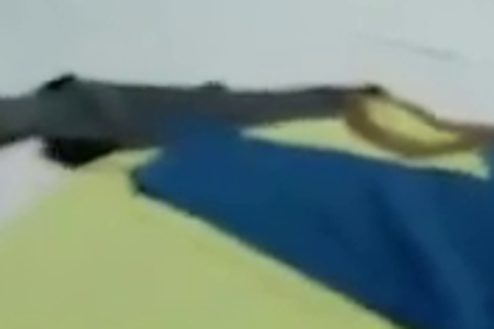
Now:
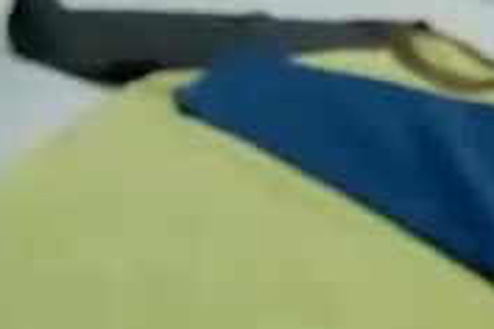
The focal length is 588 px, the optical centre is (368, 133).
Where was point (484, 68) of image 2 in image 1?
[436, 131]
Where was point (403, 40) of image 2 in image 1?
[356, 107]
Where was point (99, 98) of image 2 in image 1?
[58, 180]
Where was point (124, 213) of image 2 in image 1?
[85, 296]
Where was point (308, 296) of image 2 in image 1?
out of view
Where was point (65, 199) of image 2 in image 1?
[29, 282]
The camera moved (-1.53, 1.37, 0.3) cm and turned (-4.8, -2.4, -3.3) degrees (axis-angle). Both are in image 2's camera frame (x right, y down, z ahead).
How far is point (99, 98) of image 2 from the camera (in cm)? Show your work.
Same point in image 1: (58, 180)
Lens distortion: too large to triangulate
Estimated depth ~ 42.0 cm
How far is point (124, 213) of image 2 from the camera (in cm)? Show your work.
Same point in image 1: (85, 296)
Lens distortion: too large to triangulate
Estimated depth ~ 31.3 cm
